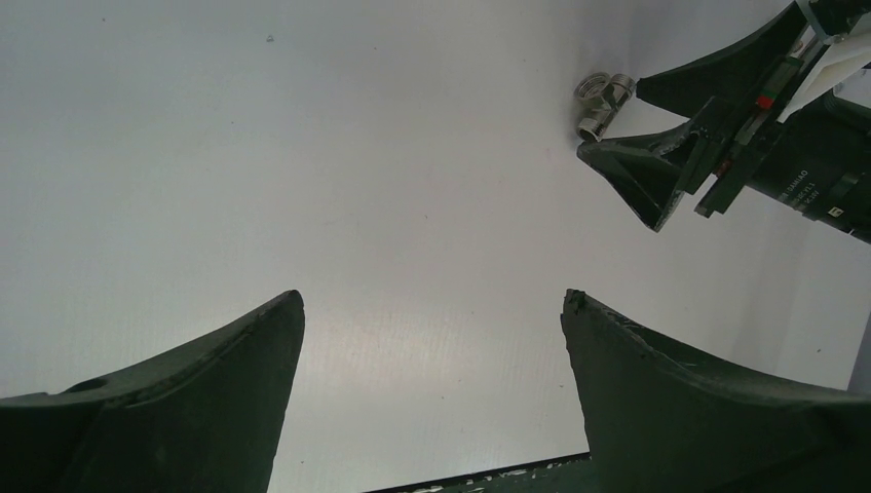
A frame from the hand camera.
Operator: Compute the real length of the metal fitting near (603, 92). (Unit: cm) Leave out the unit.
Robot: 5.0
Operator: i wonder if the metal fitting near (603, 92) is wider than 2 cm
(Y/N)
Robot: Y
